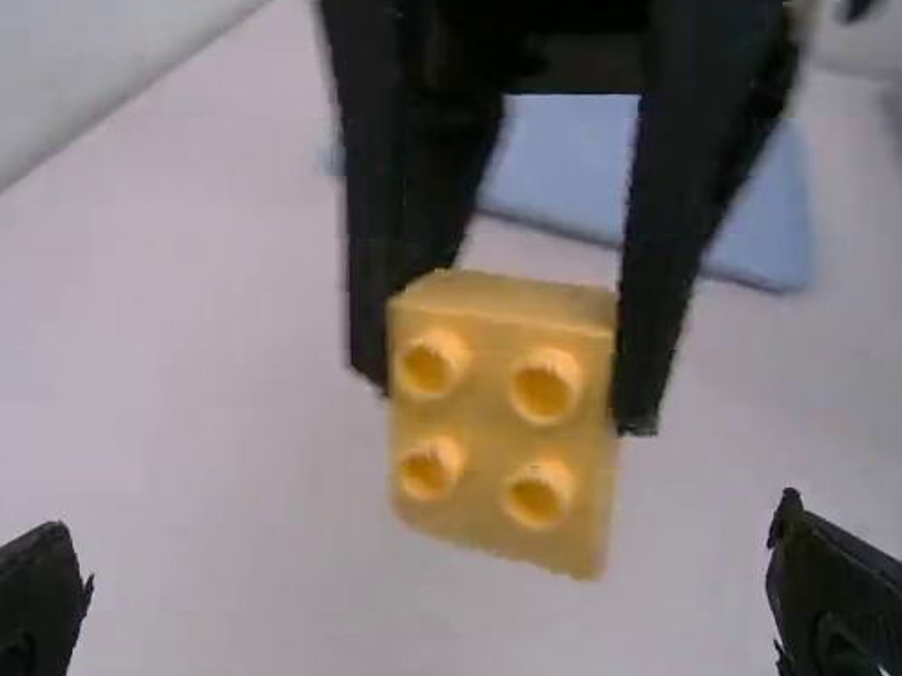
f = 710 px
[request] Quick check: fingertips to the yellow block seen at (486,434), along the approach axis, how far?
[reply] 0.7 cm
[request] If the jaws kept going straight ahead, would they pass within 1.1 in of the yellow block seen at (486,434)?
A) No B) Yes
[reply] B
